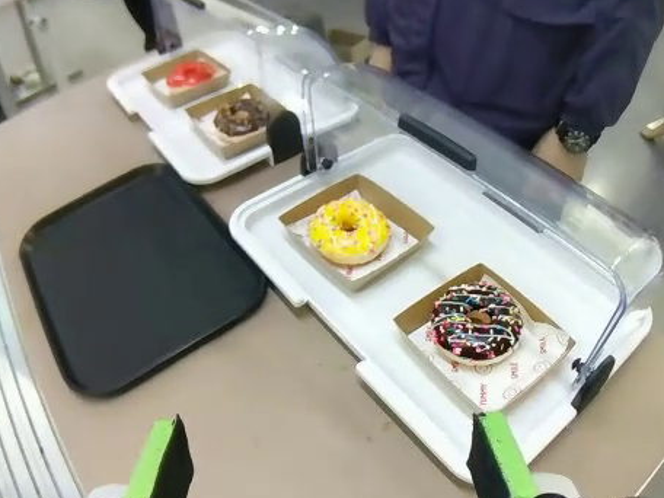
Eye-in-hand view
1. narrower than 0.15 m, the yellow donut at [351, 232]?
Yes.
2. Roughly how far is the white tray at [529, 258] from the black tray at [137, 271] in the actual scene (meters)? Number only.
0.48
